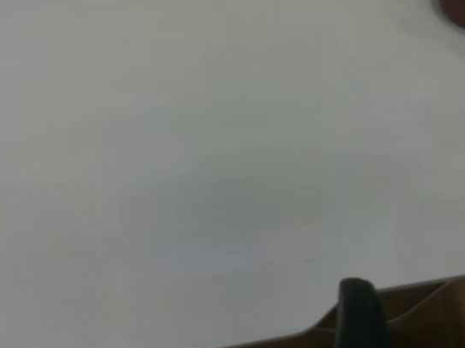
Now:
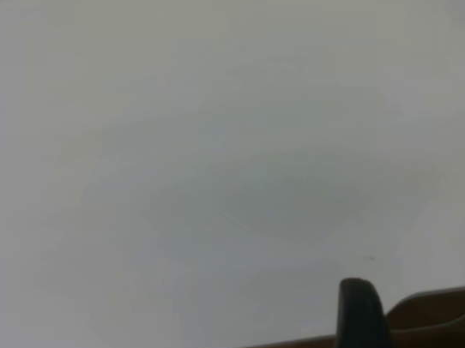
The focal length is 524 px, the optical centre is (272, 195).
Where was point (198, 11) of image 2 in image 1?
[132, 10]
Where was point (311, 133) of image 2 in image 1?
[249, 135]
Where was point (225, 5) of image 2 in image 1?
[160, 4]
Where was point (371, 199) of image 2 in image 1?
[309, 201]
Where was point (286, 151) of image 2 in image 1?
[223, 153]
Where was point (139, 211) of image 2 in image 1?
[69, 217]
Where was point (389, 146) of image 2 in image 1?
[326, 148]
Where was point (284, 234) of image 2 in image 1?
[222, 238]
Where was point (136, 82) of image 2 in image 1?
[66, 82]
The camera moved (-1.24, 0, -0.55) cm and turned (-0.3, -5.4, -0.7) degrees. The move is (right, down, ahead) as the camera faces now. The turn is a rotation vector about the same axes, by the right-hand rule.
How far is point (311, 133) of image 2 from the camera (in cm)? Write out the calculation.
Match in image 1: (249, 135)
Lens distortion: small
Without the rotation = (249, 135) rotated by (0.3, 5.4, 0.7) degrees = (299, 132)
Shift in x = 299 - 311 = -12 px
Pixels from centre = 299 - 272 = 27 px
Depth = (focal length · move right - pixels from centre · move ahead) / shift = (524 · (-1.24) - 27 · (-0.55)) / (-12) = (-649.76 - (-14.85)) / (-12) = -634.91 / (-12) = 52.9 cm
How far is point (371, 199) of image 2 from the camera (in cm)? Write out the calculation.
Match in image 1: (309, 201)
Lens distortion: small
Without the rotation = (309, 201) rotated by (0.3, 5.4, 0.7) degrees = (359, 199)
Shift in x = 359 - 371 = -12 px
Pixels from centre = 359 - 272 = 87 px
Depth = (focal length · move right - pixels from centre · move ahead) / shift = (524 · (-1.24) - 87 · (-0.55)) / (-12) = (-649.76 - (-47.85)) / (-12) = -601.91 / (-12) = 50.2 cm
